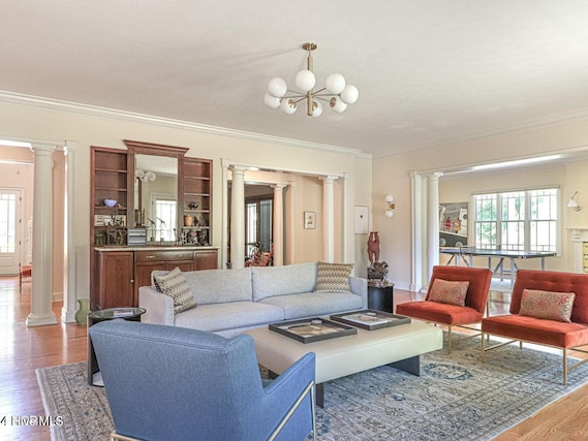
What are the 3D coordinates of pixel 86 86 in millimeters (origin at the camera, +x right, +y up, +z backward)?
(-2282, 1477, -4558)

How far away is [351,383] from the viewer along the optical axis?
10.3ft

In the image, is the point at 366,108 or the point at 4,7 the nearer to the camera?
the point at 4,7

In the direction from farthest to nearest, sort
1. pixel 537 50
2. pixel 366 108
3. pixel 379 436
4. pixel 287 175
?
pixel 287 175, pixel 366 108, pixel 537 50, pixel 379 436

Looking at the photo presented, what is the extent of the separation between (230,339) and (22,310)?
231 inches

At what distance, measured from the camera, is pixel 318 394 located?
9.01ft

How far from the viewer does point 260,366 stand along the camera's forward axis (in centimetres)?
303

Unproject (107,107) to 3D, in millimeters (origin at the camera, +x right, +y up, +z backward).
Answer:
(-2416, 1464, -5385)

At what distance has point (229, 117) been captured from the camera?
19.0ft

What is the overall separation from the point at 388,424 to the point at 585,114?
5036mm

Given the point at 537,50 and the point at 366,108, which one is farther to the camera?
the point at 366,108

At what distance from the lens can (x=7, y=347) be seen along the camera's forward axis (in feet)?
13.6

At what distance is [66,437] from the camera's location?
2352 mm

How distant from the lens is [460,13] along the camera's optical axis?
297cm

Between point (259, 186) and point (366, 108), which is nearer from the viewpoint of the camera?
point (366, 108)

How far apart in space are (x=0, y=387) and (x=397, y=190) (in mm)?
6832

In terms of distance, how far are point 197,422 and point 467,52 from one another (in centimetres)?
358

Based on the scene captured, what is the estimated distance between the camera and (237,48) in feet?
11.7

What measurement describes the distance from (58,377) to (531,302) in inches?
161

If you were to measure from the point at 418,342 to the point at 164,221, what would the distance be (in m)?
4.09

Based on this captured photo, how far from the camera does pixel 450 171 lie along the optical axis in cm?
732

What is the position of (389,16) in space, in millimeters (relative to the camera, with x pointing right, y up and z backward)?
(702, 1509, -3020)

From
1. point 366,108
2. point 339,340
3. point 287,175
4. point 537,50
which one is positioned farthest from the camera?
point 287,175
